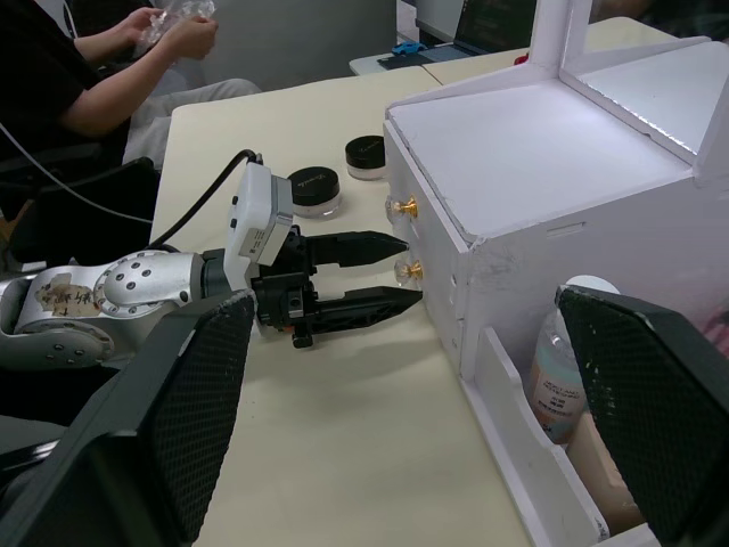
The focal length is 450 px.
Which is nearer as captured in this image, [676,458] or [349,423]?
[676,458]

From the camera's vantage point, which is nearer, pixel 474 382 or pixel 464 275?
pixel 464 275

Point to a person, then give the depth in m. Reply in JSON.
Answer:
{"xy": [68, 68], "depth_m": 0.880}

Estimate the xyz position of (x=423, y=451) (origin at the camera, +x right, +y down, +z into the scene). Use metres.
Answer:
(0.035, 0.104, 0.255)

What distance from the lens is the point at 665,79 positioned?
279 mm

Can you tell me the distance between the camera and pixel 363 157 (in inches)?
18.29

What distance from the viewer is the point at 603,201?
8.00 inches

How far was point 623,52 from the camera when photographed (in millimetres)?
304

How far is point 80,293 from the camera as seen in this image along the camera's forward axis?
0.27 meters

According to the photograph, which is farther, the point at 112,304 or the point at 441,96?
the point at 441,96

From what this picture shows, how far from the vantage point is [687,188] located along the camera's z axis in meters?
0.21

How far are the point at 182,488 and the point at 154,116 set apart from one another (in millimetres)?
1103

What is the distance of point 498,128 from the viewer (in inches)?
10.94

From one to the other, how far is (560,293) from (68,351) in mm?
286

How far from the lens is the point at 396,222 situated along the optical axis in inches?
12.97

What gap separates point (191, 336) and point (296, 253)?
21.0 centimetres

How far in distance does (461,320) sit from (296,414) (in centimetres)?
11.9

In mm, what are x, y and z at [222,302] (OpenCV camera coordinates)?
(-26, 6, 83)
